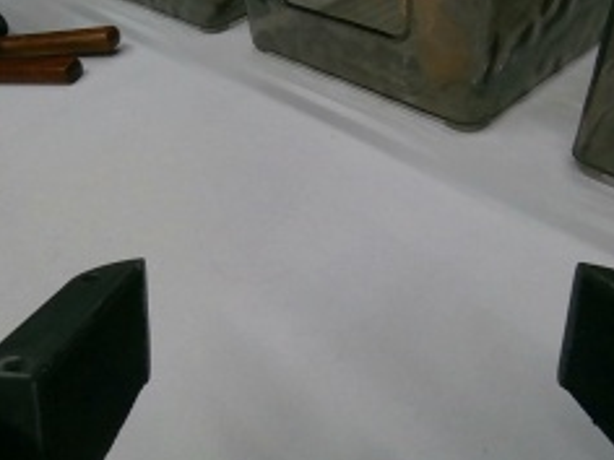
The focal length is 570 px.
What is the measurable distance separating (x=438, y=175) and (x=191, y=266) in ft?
0.323

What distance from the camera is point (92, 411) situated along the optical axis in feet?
0.236

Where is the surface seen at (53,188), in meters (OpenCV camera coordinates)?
(-0.110, -0.018, 0.243)

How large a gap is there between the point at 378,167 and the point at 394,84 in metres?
0.048

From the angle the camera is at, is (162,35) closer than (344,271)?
No

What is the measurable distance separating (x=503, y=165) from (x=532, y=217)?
1.18 inches

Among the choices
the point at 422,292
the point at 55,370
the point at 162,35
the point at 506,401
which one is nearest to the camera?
the point at 55,370

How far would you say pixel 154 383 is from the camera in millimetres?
163

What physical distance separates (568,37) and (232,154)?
0.508 feet

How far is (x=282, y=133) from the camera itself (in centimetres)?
25.1

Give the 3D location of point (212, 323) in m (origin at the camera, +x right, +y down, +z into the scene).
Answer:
(-0.030, 0.029, 0.176)

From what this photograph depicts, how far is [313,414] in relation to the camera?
0.490ft

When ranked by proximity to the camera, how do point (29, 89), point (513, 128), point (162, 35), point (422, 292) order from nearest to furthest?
point (422, 292)
point (513, 128)
point (29, 89)
point (162, 35)

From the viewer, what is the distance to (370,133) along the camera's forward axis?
24.2 cm

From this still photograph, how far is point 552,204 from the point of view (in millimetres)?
199

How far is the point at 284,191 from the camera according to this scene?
0.221 metres

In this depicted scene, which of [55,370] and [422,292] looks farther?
[422,292]

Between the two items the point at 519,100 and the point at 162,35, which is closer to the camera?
the point at 519,100

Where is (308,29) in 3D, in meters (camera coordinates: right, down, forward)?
(0.001, -0.096, 0.274)

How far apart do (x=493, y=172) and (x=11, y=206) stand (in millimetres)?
196

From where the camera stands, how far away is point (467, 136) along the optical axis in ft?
0.765

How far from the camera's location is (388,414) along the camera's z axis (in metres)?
0.147

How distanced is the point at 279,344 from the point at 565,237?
10.0 centimetres
